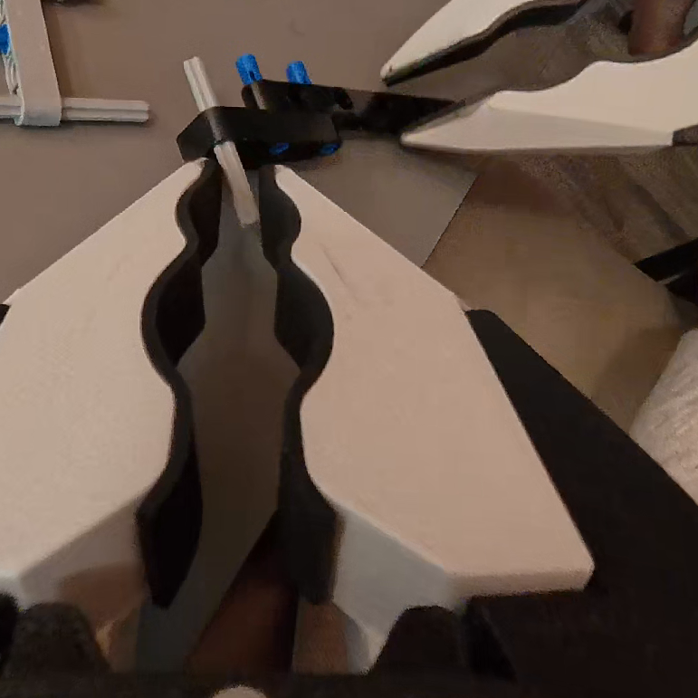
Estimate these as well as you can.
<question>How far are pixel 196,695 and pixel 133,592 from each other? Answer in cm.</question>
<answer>Roughly 2.0 centimetres.</answer>
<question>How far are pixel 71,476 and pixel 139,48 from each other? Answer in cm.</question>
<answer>Roughly 12.3 centimetres.</answer>
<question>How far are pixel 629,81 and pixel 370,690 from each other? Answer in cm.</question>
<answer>Roughly 16.6 centimetres.</answer>
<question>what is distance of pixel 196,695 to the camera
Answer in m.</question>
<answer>Roughly 0.056 metres.</answer>
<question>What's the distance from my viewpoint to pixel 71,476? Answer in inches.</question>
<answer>Roughly 2.8 inches.</answer>
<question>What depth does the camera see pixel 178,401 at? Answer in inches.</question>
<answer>Roughly 3.2 inches.</answer>
